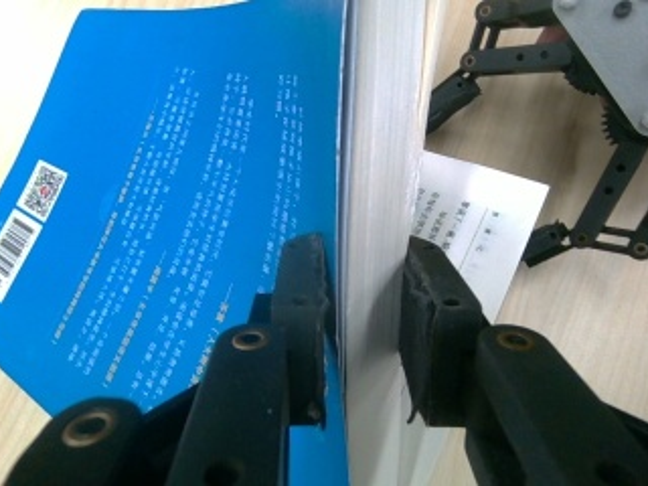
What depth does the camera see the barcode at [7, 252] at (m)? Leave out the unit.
0.243
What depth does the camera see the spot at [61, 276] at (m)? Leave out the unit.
0.229
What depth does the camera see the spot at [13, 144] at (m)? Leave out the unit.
0.261
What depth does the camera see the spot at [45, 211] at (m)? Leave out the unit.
0.242
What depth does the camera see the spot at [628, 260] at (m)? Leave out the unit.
0.243
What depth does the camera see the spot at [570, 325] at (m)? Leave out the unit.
0.238
